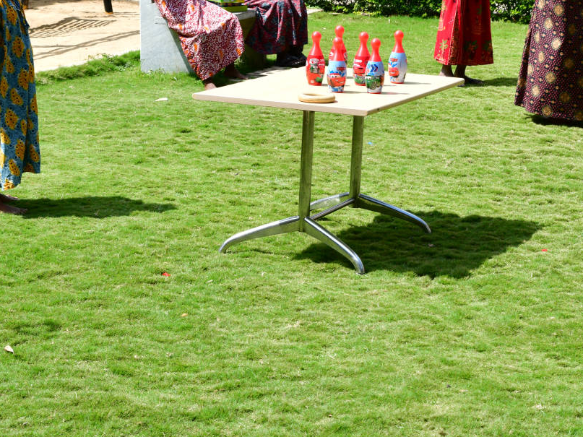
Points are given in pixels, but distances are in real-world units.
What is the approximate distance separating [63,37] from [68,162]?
5.30 metres

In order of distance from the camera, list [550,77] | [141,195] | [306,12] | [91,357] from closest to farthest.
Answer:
[91,357], [141,195], [550,77], [306,12]

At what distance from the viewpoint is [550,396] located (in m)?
5.17

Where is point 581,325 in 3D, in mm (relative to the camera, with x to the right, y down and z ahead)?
(1286, 475, 5935)

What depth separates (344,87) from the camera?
22.7 feet

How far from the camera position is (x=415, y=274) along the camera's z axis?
662cm

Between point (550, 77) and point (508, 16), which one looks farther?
point (508, 16)

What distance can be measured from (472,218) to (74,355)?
2823 millimetres

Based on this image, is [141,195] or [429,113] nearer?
[141,195]

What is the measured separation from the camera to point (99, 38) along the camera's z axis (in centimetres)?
1363

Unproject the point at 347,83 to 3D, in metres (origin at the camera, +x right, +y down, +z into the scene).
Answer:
(0.30, -0.71, 7.04)

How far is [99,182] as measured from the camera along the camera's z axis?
8272mm

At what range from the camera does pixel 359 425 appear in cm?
491

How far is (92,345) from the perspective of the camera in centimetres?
568

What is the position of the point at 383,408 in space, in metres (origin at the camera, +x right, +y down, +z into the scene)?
(0.35, 0.71, 5.06)

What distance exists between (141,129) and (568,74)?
314cm

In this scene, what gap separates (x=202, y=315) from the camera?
6.03 meters

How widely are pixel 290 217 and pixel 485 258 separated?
1.18 m

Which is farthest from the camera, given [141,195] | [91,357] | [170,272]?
[141,195]

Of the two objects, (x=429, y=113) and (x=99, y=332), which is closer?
(x=99, y=332)

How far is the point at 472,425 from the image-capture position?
16.1 ft

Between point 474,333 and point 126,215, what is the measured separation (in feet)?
8.15

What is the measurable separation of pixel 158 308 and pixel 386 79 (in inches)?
80.3
